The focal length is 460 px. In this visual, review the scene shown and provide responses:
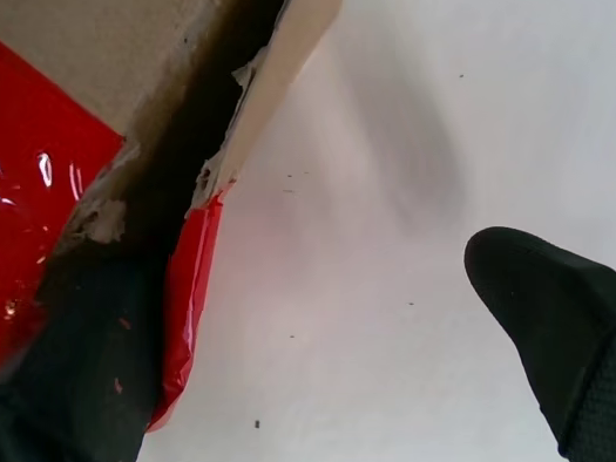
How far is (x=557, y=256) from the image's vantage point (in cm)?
7.9

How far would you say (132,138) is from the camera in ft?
0.23

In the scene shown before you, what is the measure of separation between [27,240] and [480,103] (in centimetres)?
10.7

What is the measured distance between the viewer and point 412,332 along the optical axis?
0.13 m

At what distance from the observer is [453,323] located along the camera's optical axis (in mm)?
126

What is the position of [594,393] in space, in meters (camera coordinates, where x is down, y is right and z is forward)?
(0.023, 0.041, 0.066)

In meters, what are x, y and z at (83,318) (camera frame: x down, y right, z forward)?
(0.012, -0.030, 0.062)

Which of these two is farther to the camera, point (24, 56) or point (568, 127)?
point (568, 127)

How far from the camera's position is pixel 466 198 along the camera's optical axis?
0.403 ft

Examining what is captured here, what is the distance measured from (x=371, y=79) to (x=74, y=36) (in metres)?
0.08

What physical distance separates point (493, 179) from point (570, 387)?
0.06 metres

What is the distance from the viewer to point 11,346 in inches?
2.96

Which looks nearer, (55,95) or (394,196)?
(55,95)

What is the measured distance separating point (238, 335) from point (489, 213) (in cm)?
7.7

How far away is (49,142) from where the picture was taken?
0.07 meters

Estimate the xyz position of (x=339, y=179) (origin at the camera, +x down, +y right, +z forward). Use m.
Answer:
(-0.014, 0.009, 0.126)

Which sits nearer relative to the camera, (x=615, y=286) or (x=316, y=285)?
(x=615, y=286)

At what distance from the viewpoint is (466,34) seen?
119 mm

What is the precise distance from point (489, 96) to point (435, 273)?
0.161 ft

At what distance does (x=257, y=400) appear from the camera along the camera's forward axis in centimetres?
13.3
